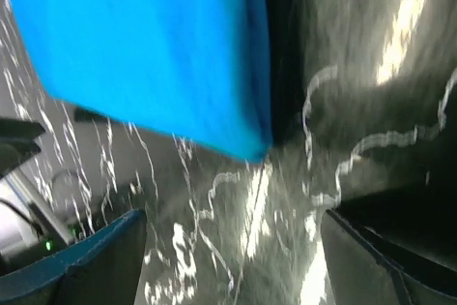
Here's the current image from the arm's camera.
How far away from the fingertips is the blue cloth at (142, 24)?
3.4 inches
